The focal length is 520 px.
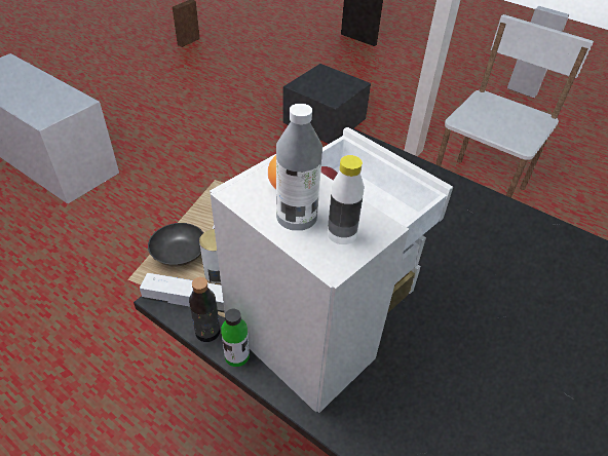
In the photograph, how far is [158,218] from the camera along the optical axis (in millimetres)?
2596

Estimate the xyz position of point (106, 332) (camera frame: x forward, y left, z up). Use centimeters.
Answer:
(211.4, 81.1, -42.8)

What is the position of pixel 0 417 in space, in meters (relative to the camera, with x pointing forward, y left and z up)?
(1.846, 1.089, -0.680)

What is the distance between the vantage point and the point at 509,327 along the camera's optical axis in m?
1.147

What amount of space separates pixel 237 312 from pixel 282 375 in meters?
0.162

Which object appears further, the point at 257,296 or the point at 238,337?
the point at 238,337

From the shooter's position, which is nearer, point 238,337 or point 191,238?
point 238,337

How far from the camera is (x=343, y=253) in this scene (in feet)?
2.511

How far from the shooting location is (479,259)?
1289mm

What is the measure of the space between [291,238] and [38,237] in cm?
210.2

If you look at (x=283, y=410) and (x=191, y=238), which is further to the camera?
(x=191, y=238)

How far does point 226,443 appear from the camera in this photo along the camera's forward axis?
1811 mm

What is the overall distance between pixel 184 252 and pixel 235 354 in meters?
0.348

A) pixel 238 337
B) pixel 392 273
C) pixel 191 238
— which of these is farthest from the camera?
pixel 191 238

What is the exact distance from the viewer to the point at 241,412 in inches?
74.54

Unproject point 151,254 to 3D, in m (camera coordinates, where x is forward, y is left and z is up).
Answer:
(1.212, 0.358, -0.062)

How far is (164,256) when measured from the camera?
4.102ft

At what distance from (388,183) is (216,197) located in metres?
0.341

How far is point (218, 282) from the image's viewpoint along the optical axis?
1194 millimetres

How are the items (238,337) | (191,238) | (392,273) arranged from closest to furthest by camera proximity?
(392,273), (238,337), (191,238)

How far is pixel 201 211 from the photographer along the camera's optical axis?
1374mm

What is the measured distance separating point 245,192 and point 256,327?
286 millimetres

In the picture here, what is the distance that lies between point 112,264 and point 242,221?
175.4 cm
